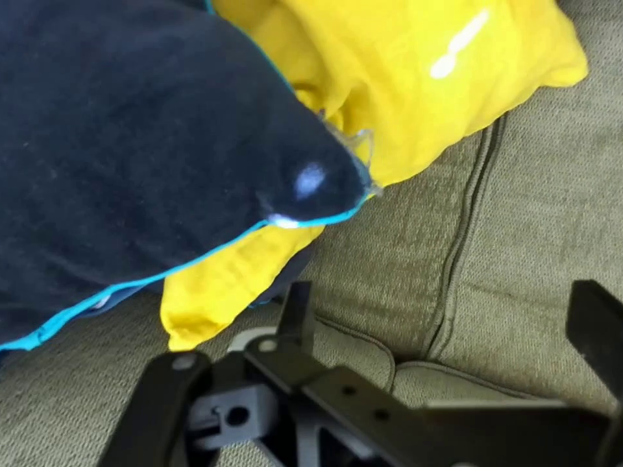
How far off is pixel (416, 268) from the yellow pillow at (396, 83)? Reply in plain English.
roughly 0.218 metres
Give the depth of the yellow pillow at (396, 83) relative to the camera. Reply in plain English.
0.306 metres.
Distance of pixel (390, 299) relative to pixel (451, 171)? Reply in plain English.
~0.143 metres
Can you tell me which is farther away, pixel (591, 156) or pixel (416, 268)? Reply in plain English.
Farther: pixel (416, 268)
